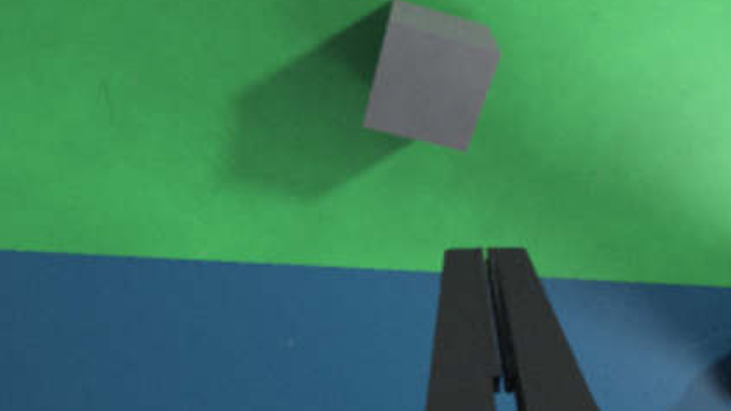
- How should I move — left/right, up/down — so the gripper aims at the cube @ x=432, y=77?
- left by 0.4 in; up by 0.5 in
- How should I move — left/right, up/down — so the gripper aims at the spot at pixel x=86, y=65?
- left by 5.2 in; up by 0.3 in
- Approach-axis distance from fingertips to the cube @ x=432, y=77, please.
- 2.7 in
- How far does the arm still need to advance before the fingertips are even with the spot at pixel x=86, y=65?
- 3.9 in
